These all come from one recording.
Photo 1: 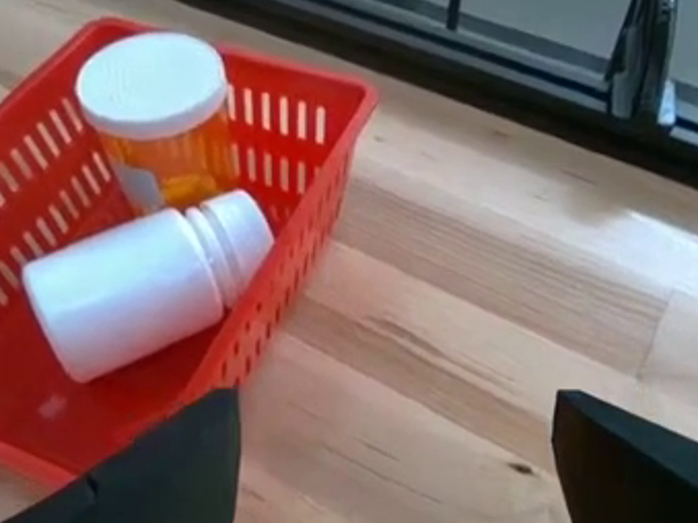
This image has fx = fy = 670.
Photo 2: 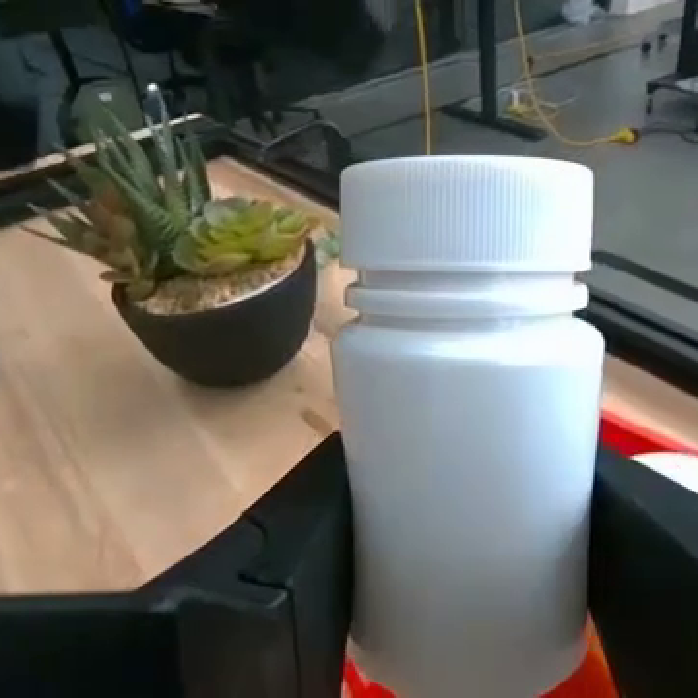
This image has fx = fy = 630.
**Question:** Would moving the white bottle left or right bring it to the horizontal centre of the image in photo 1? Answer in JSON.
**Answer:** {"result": "right"}

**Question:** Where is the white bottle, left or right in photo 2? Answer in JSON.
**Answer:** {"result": "right"}

